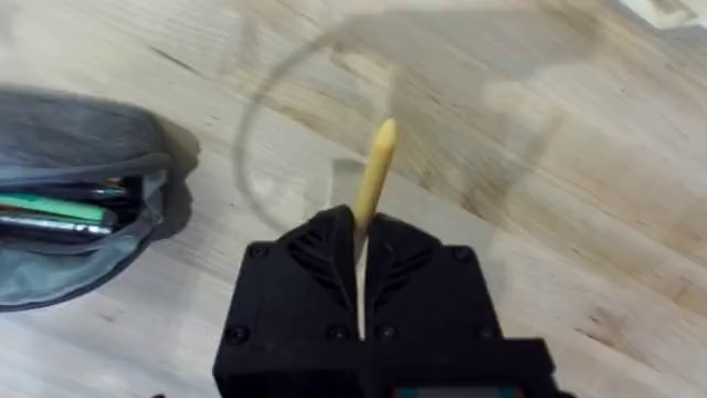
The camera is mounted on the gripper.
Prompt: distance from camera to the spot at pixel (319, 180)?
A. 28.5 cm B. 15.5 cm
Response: A.

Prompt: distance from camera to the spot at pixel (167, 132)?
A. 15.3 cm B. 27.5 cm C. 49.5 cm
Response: B.

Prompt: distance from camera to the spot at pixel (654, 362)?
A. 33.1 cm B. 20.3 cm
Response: A.

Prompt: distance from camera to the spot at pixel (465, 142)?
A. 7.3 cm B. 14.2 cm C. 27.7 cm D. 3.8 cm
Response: C.

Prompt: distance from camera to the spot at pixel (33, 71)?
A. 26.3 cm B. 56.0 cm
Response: A.

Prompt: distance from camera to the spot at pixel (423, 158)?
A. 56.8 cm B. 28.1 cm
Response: B.

